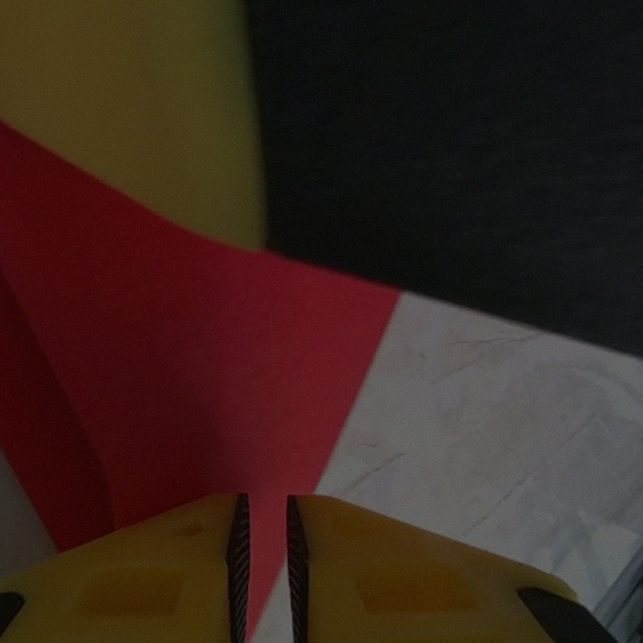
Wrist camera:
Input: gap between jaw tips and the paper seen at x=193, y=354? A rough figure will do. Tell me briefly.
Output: The distance from the fingertips to the paper seen at x=193, y=354 is 28 millimetres.
